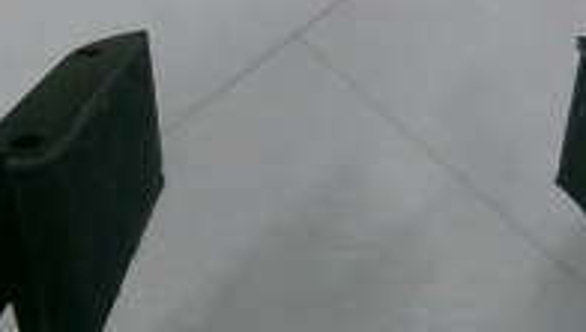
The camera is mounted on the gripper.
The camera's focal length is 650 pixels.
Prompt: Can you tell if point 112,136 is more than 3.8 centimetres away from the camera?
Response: yes

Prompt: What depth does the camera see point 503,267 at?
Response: Its depth is about 13.2 centimetres.

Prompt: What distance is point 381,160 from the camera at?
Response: I'd say 14.5 centimetres.

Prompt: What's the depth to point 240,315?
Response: 13.3 centimetres from the camera.

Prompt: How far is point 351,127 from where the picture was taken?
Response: The depth is 15.0 centimetres.

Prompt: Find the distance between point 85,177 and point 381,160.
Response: approx 7.7 centimetres

